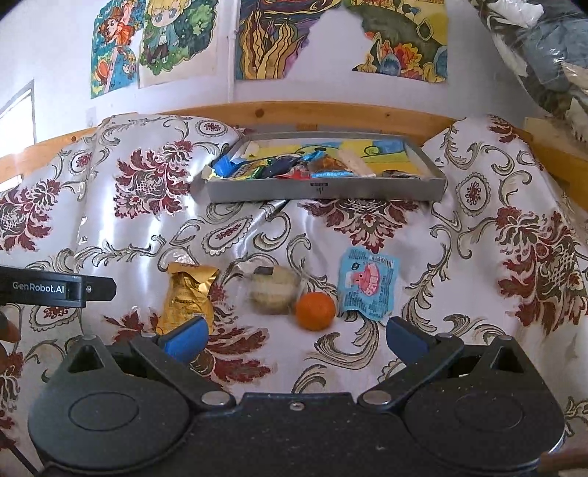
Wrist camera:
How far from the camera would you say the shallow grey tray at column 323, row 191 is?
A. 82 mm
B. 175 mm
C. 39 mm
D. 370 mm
D
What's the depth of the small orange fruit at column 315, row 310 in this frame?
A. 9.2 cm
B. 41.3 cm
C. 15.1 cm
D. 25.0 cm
D
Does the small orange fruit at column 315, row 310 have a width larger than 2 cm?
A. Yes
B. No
A
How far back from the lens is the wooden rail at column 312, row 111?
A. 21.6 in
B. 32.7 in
A
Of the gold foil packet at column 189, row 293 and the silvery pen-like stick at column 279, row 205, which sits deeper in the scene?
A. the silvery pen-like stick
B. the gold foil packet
A
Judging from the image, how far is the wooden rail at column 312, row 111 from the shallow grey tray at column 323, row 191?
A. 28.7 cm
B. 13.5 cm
A
